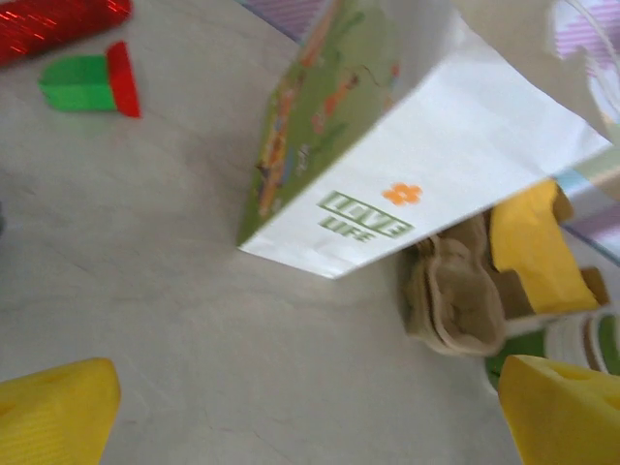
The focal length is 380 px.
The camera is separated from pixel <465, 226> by 47 cm.
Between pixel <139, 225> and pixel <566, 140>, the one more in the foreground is pixel <566, 140>.
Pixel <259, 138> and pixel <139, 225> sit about 17 cm from each other.
